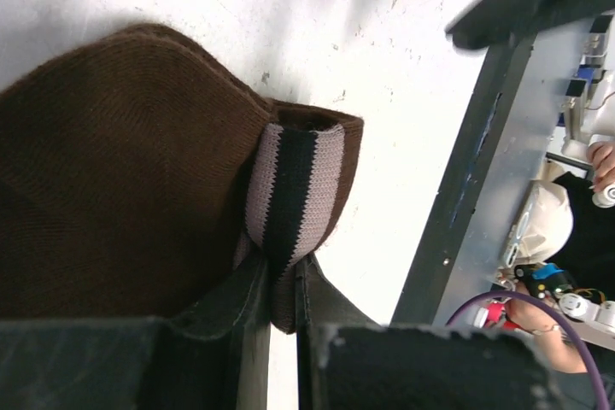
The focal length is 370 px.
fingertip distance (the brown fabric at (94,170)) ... 80 millimeters
